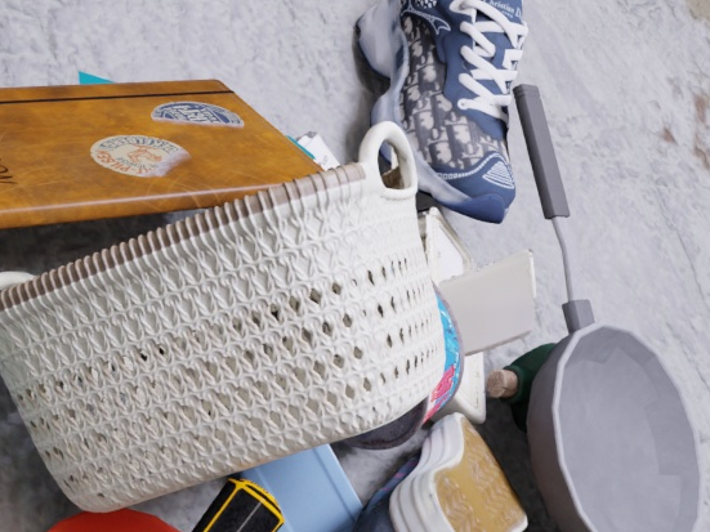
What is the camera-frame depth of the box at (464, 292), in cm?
81.2
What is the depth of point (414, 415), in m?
0.735
